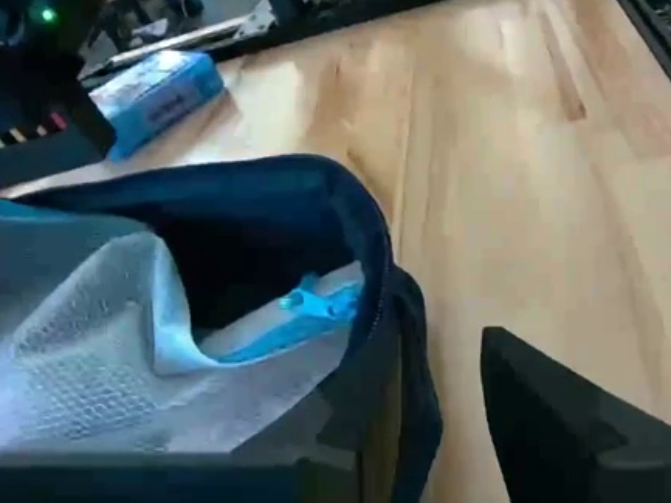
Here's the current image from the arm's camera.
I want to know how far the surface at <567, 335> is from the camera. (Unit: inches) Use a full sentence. The distance from the camera to the surface at <567, 335> is 9.1 inches.
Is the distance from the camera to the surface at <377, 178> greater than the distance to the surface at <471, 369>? yes
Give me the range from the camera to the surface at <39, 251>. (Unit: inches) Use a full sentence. The camera's distance to the surface at <39, 251> comes out to 10.5 inches.
